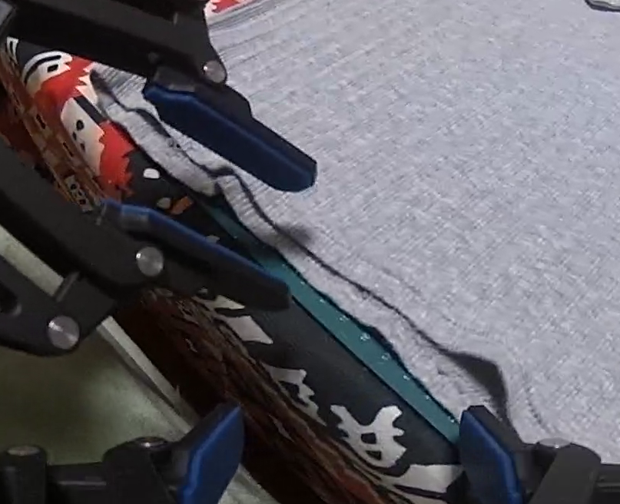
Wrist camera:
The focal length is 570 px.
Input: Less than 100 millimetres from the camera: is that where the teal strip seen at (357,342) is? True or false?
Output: False.
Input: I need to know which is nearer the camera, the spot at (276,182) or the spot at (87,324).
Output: The spot at (87,324).
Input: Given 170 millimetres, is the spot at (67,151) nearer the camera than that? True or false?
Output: False.
